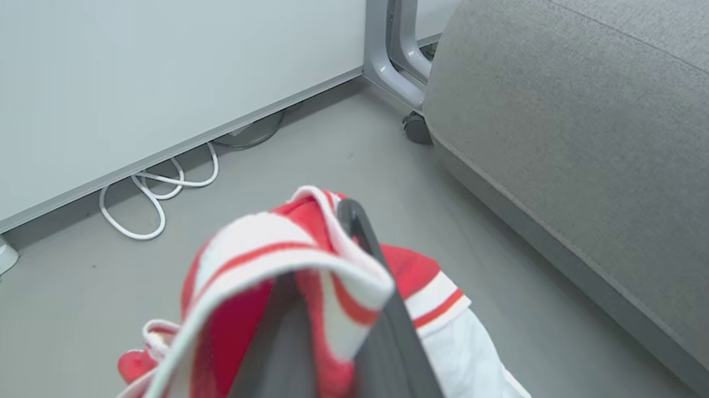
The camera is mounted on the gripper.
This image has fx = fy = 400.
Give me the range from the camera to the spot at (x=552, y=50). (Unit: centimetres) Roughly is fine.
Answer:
38cm
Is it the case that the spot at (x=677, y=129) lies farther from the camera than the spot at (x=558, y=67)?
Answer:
no
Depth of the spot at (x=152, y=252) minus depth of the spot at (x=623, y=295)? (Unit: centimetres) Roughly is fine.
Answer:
17cm
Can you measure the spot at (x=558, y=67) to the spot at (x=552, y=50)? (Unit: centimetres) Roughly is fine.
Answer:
2cm
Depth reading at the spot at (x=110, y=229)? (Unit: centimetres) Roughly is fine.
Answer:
61cm
